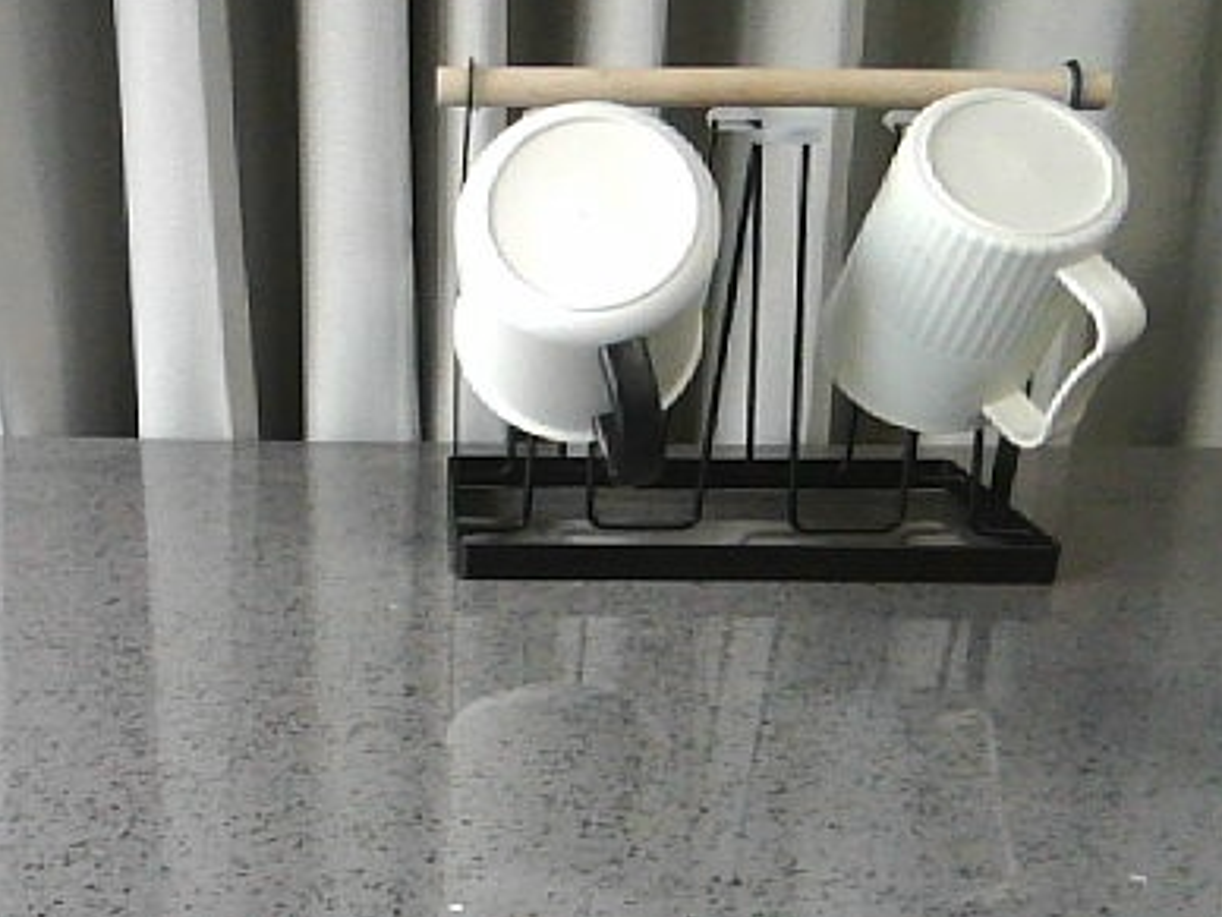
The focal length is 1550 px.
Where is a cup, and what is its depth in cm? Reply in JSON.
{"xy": [996, 209], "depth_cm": 50.6}
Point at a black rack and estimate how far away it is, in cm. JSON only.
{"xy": [543, 508], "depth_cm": 65.3}
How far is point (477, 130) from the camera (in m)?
0.619
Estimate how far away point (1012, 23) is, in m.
0.701
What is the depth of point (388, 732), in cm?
44.6
